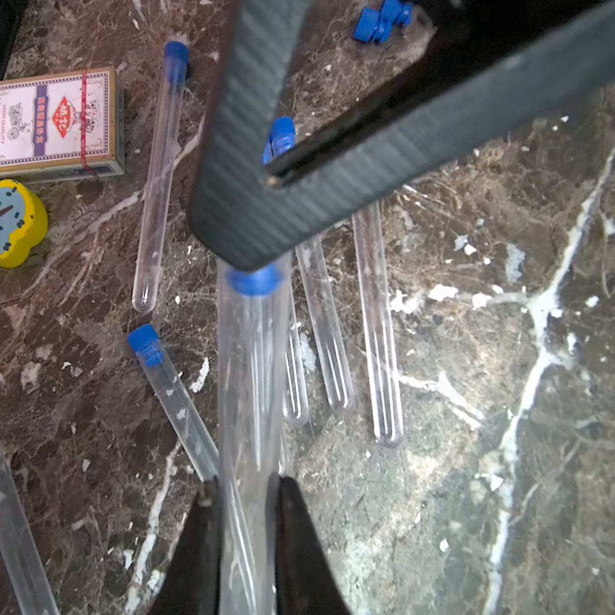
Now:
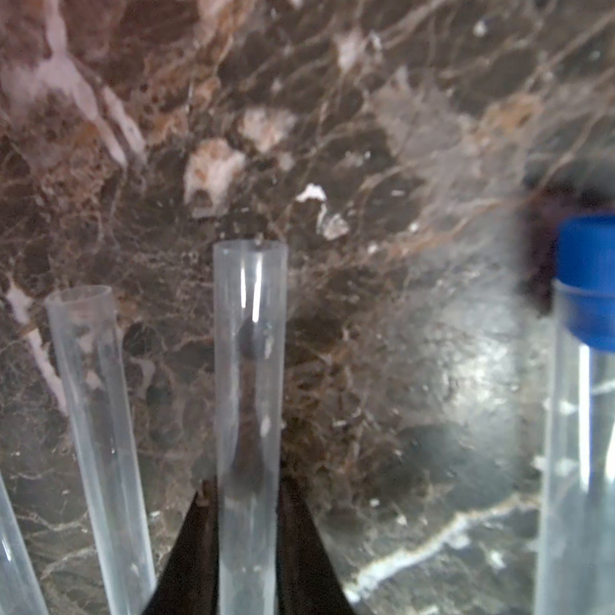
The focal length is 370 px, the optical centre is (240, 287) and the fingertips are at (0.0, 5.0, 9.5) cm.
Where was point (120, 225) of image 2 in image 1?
out of view
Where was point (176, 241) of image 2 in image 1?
[23, 406]
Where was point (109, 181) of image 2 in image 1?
out of view
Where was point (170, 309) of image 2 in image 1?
[28, 437]
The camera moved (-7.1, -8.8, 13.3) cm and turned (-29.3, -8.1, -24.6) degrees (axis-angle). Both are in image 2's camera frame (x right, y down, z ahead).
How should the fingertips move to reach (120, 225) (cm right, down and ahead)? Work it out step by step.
Match in image 1: out of view, so can't triangulate
Depth by eye ≈ 9.1 cm
Right of the camera = (x - centre x) × depth / focal length = (120 - 240) × 9.1 / 370 = -3.0 cm
Down from the camera = (y - centre y) × depth / focal length = (225 - 287) × 9.1 / 370 = -1.5 cm
Offset = (right, down, depth) - fingertips = (-3.0, -1.5, 9.1) - (0.0, 5.0, 9.5) = (-3.0, -6.5, -0.4) cm
Between the fingers? no
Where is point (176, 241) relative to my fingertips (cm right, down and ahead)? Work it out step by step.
Match in image 1: (23, 406)
Lens distortion: small, but non-square pixels can throw off triangulation
Depth by eye ≈ 8.8 cm
Right of the camera = (x - centre x) × depth / focal length = (176 - 240) × 8.8 / 370 = -1.5 cm
Down from the camera = (y - centre y) × depth / focal length = (241 - 287) × 8.8 / 370 = -1.1 cm
Offset = (right, down, depth) - fingertips = (-1.5, -1.1, 8.8) - (0.0, 5.0, 9.5) = (-1.5, -6.1, -0.7) cm
Between the fingers? no
